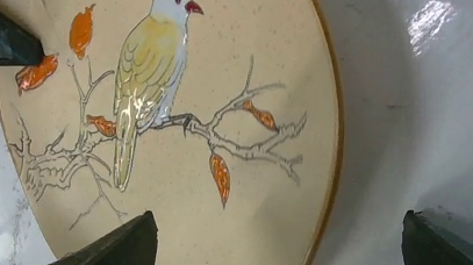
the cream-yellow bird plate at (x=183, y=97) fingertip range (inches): 3
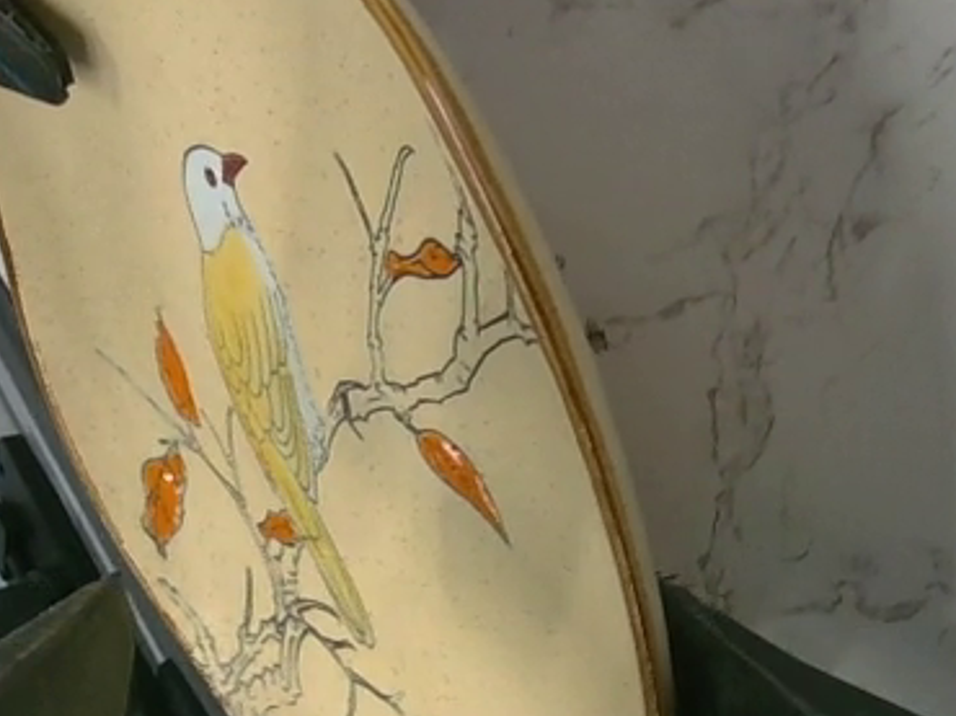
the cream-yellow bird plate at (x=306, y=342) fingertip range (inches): 2
